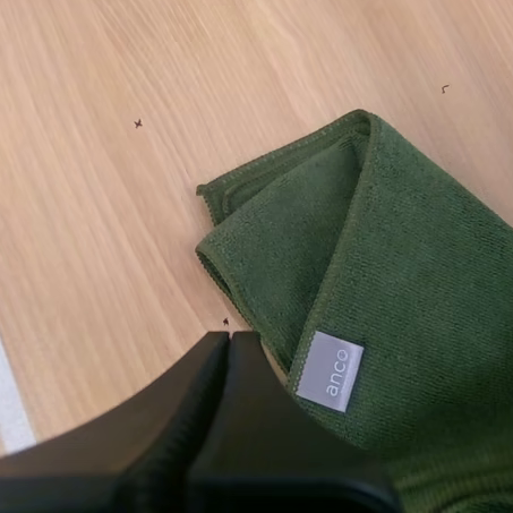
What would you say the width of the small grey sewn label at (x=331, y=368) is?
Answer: 2.7 cm
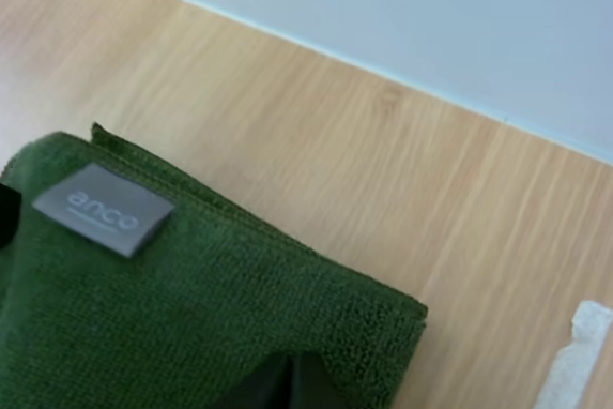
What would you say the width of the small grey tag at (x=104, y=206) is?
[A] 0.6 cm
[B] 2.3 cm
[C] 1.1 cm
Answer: [B]
